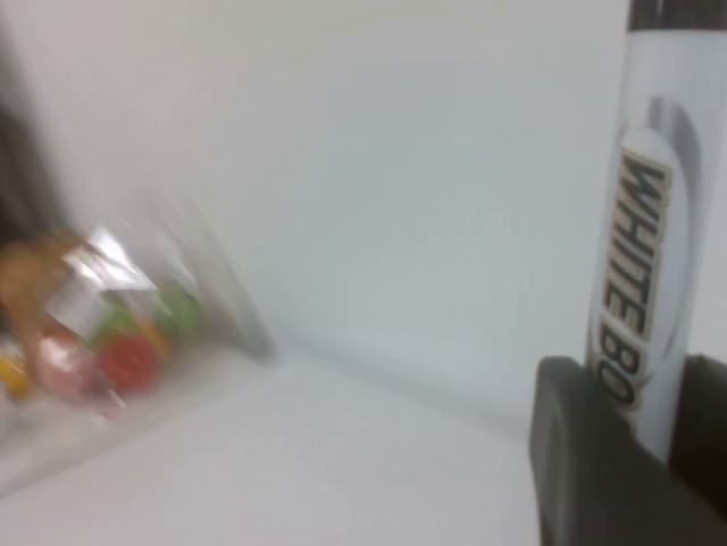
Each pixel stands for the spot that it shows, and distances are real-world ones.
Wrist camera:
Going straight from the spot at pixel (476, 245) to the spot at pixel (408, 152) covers 10.2 cm.
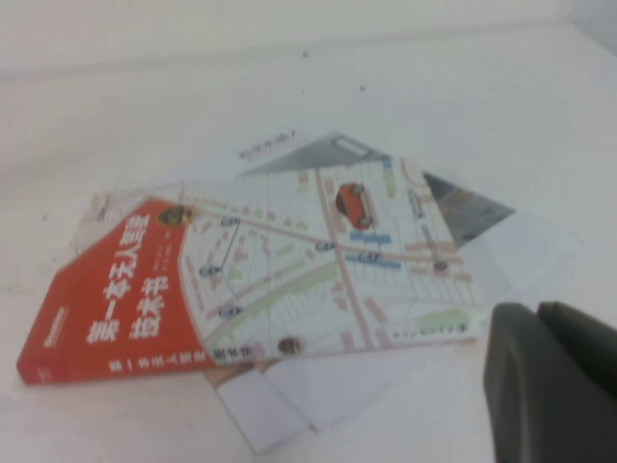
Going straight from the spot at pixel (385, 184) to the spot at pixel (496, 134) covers 14.8 cm.
